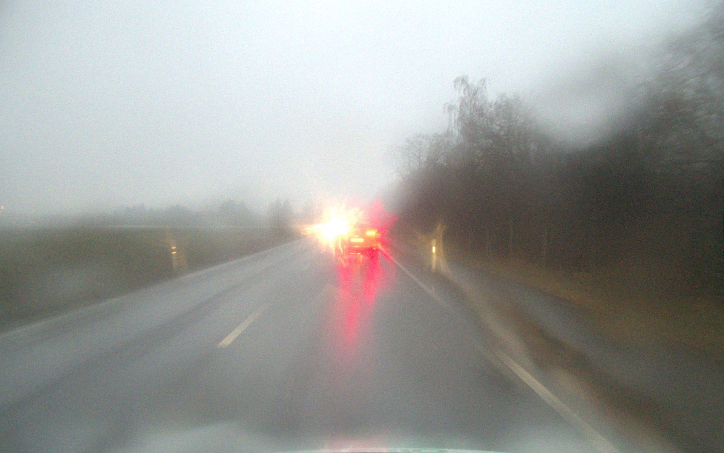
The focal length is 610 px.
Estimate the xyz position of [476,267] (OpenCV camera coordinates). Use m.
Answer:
(4.61, 1.79, 25.91)

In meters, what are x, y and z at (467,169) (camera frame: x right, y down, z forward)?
(5.10, -2.62, 31.34)

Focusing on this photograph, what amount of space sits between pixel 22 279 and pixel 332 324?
78.2 ft

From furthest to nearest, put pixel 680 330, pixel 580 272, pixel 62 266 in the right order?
pixel 62 266 → pixel 580 272 → pixel 680 330

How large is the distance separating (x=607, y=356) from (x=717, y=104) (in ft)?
26.5

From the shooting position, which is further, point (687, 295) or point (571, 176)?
point (571, 176)

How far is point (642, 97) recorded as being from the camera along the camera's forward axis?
1609 centimetres

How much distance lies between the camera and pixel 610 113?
1987cm

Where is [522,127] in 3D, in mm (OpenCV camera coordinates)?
(7411, -4344, 29245)

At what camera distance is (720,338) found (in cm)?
979

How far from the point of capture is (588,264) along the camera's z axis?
71.6 ft

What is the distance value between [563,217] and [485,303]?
401 inches

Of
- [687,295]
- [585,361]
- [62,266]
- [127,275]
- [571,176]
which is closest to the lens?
[585,361]

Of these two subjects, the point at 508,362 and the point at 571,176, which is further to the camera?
the point at 571,176

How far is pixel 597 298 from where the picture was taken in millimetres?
14262

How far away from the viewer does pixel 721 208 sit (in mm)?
12602

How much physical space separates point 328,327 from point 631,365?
4.12 meters

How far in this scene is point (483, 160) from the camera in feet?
101

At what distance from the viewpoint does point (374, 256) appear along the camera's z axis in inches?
936

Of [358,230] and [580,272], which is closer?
[580,272]

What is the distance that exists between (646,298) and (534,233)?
41.9 ft

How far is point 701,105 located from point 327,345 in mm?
10406

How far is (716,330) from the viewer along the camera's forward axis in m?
10.3
